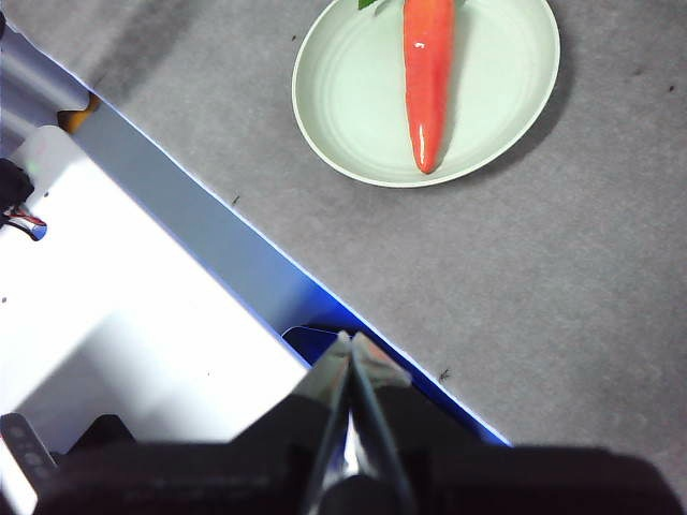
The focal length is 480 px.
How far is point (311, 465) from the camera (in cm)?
7.3
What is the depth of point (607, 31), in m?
0.35
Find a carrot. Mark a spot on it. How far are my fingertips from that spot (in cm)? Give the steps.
Where the fingertips would meet: pixel (351, 349), depth: about 13.4 cm
Carrot: pixel (428, 75), depth: about 35.6 cm
Ahead = object depth - fingertip depth = 35.6 - 13.4 = 22.2 cm
Right of the fingertips: about 5.6 cm
Down from the fingertips: about -15.8 cm
Distance = sqrt(ahead^2 + right^2 + down^2) = sqrt(22.2^2 + 5.6^2 + (-15.8)^2) = 27.8 cm
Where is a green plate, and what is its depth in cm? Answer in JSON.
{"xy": [354, 87], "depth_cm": 40.0}
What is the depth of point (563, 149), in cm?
33.9
